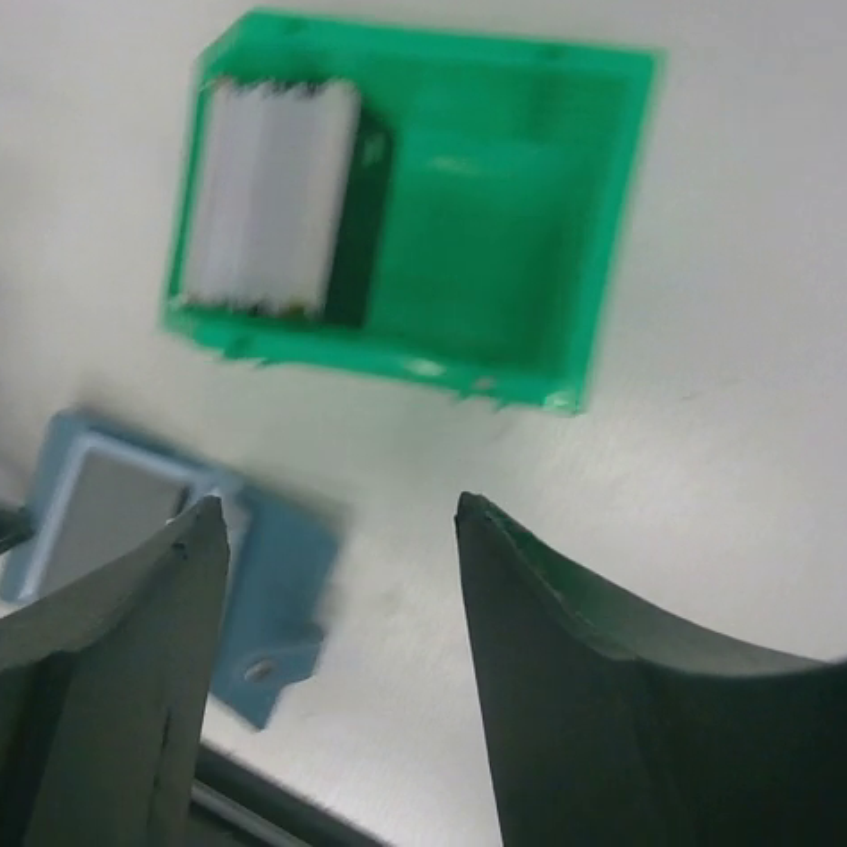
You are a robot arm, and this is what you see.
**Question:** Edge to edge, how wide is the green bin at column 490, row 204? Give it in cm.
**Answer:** 16.4 centimeters

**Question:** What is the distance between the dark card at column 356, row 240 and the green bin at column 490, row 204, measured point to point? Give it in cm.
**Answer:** 6.4 centimeters

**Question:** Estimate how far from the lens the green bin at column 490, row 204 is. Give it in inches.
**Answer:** 12.1 inches

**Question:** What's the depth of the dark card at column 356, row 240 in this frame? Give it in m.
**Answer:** 0.292 meters

